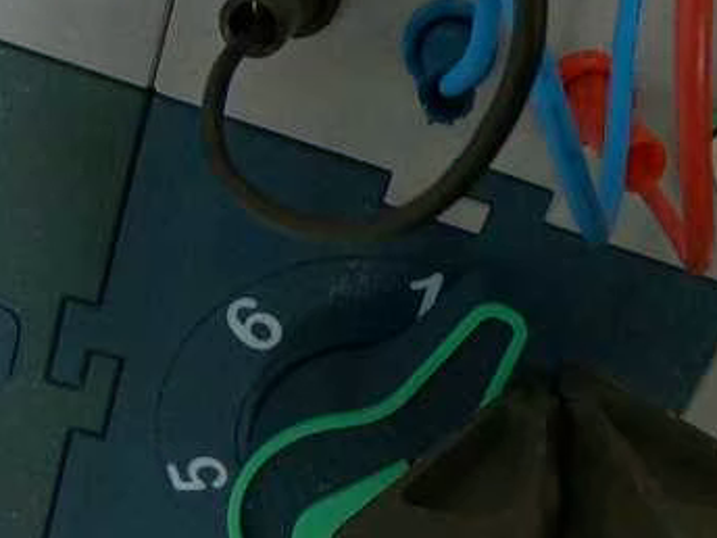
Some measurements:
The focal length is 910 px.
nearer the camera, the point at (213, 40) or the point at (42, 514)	point at (213, 40)
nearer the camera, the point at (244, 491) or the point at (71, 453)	point at (244, 491)
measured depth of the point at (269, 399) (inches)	6
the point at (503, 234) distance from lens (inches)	6
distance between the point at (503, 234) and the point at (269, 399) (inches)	2
